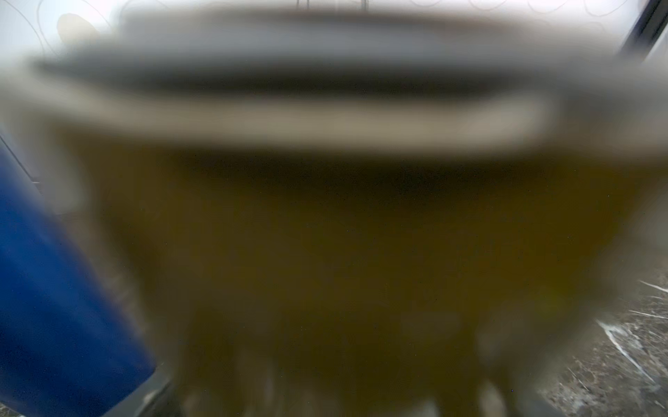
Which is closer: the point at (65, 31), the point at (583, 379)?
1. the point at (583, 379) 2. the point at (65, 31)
1
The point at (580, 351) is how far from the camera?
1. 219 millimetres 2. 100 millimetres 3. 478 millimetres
1
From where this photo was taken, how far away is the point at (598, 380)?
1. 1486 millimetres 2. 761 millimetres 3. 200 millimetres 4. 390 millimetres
3
